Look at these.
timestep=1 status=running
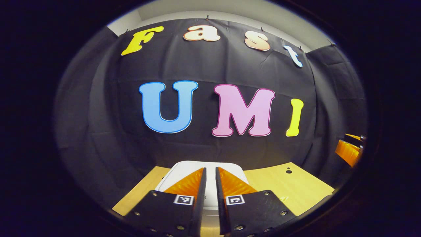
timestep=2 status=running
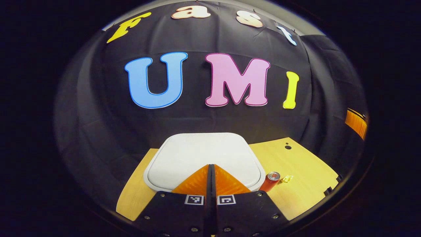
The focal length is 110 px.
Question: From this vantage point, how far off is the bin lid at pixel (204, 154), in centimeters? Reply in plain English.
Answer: The estimated depth of the bin lid at pixel (204, 154) from the camera is 20.7 cm.

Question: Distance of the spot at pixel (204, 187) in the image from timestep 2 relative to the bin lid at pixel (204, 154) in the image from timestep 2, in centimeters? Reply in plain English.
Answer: Going straight from the bin lid at pixel (204, 154) in the image from timestep 2 to the spot at pixel (204, 187) in the image from timestep 2 covers 11.8 cm.

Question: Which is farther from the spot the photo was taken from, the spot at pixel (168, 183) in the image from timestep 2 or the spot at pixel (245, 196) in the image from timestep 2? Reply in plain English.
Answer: Of the spot at pixel (168, 183) in the image from timestep 2 and the spot at pixel (245, 196) in the image from timestep 2, the more remote from the camera is the spot at pixel (168, 183) in the image from timestep 2.

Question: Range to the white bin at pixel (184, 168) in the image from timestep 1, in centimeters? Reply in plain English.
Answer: In camera coordinates, the white bin at pixel (184, 168) in the image from timestep 1 has a depth of 28.2 cm.

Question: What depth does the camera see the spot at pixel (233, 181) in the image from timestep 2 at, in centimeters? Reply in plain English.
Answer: Looking through the camera, the spot at pixel (233, 181) in the image from timestep 2 is about 9.8 cm away.

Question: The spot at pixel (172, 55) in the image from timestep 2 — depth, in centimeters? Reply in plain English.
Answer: In camera coordinates, the spot at pixel (172, 55) in the image from timestep 2 has a depth of 37.9 cm.

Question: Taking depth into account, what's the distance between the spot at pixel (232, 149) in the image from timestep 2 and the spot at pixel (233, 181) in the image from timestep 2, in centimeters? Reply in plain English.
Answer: The segment joining the spot at pixel (232, 149) in the image from timestep 2 and the spot at pixel (233, 181) in the image from timestep 2 has a length of 12.6 cm.

